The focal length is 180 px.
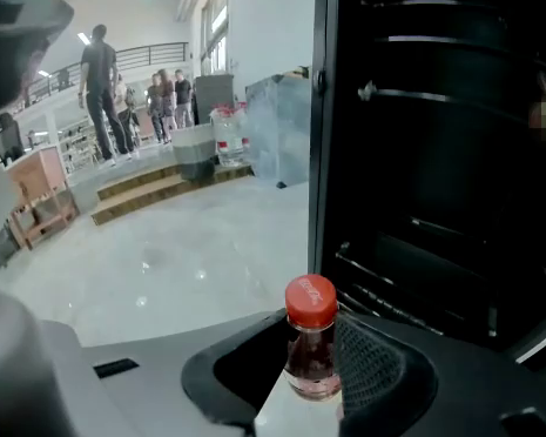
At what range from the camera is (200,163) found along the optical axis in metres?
1.412

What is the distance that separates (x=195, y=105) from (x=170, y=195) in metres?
1.365

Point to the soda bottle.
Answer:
[314, 342]

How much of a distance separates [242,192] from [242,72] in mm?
2181

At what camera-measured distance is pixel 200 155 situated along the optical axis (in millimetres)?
1387

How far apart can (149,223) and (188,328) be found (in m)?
0.845

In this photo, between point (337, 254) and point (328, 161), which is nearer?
point (328, 161)

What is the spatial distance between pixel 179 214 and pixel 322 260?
1114 millimetres

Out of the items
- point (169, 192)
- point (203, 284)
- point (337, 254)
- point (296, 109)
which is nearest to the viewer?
point (337, 254)

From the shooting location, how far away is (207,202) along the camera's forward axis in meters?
1.247

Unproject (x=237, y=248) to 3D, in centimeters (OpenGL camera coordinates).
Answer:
(-15.6, -12.9, -78.2)

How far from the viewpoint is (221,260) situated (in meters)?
0.726

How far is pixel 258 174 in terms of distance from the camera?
1582 mm

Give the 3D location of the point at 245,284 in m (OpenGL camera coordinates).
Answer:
(-0.099, -0.228, -0.602)

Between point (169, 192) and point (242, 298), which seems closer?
point (242, 298)

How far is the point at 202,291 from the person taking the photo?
595 mm

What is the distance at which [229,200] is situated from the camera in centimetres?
124.1

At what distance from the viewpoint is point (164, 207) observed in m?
1.263
